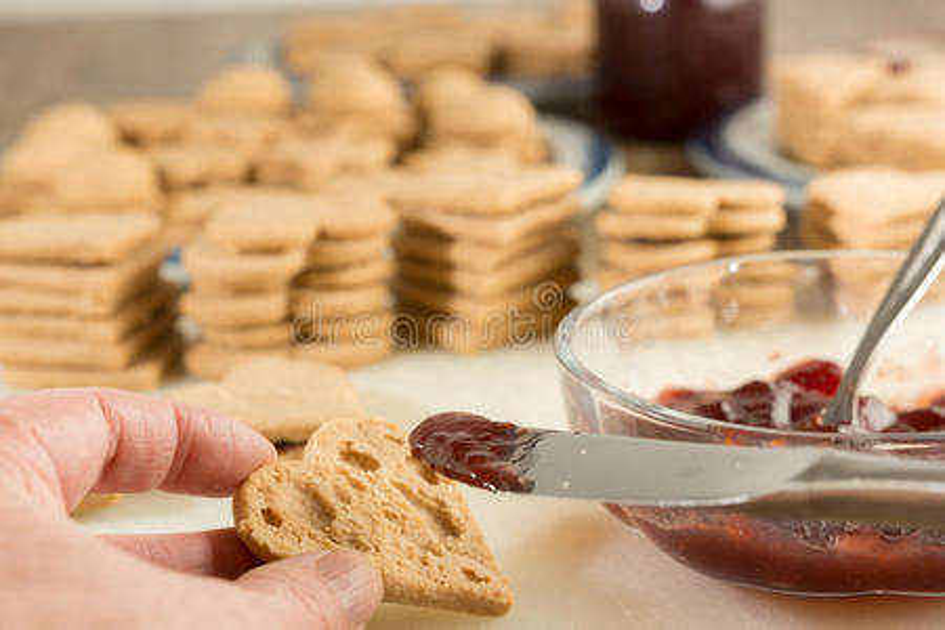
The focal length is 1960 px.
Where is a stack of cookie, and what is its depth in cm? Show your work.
Position in the image: (290, 282)
Opposite edges: (183, 309), (385, 257)
Apparent size = sqrt((385 - 183)**2 + (309 - 257)**2) = 209 px
True size ~ 6.5 cm
Depth = focal length * true size / apparent size = 1960 * 6.5 / 209 = 61.0 cm
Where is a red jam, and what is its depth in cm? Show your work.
Position in the image: (473, 450)
Opposite edges: (410, 433), (530, 479)
Apparent size = sqrt((530 - 410)**2 + (479 - 433)**2) = 129 px
True size ~ 2.9 cm
Depth = focal length * true size / apparent size = 1960 * 2.9 / 129 = 44.1 cm
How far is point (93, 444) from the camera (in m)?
0.429
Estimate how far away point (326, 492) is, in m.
0.464
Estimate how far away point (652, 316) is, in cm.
54.1
